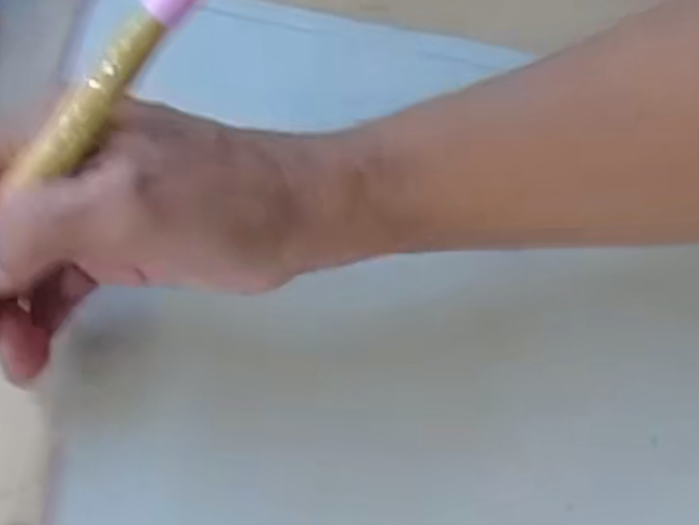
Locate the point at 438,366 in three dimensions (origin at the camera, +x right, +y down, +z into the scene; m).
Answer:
(0.027, 0.033, 0.320)

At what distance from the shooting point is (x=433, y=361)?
32.0 cm

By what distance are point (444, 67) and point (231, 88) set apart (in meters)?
0.081

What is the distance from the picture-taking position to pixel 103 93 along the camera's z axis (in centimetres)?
23.7

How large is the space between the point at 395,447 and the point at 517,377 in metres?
0.045

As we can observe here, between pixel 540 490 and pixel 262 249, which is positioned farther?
pixel 540 490

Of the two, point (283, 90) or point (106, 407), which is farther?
point (283, 90)

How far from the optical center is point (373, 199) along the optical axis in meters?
0.268

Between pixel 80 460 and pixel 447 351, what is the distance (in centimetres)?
11.9

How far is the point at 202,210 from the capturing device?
0.808ft

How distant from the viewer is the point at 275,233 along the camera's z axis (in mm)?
258

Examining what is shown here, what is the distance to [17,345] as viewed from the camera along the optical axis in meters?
0.272

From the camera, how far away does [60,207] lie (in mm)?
233

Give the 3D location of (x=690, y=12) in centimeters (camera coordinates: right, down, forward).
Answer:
(9.3, -6.9, 28.8)

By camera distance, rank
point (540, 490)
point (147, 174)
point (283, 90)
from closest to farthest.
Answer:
point (147, 174)
point (540, 490)
point (283, 90)

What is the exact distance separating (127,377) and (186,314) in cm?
2.7

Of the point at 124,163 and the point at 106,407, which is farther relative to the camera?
the point at 106,407

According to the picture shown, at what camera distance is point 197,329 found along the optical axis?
30.7 cm

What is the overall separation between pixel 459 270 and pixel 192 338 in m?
0.089

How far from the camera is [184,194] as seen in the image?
0.243 meters

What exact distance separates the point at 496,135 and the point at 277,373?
98 mm

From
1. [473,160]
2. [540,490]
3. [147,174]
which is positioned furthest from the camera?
[540,490]

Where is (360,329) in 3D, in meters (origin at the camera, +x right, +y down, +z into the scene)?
(0.003, 0.021, 0.320)
